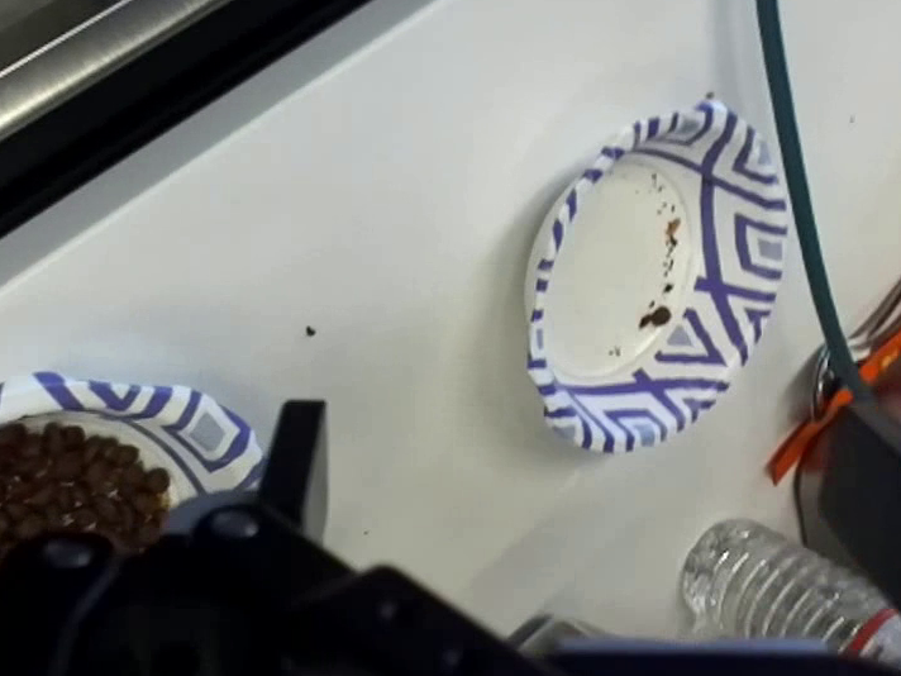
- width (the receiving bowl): 145 mm
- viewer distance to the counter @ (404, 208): 342 mm
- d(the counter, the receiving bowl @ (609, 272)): 110 mm
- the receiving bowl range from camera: 403 mm
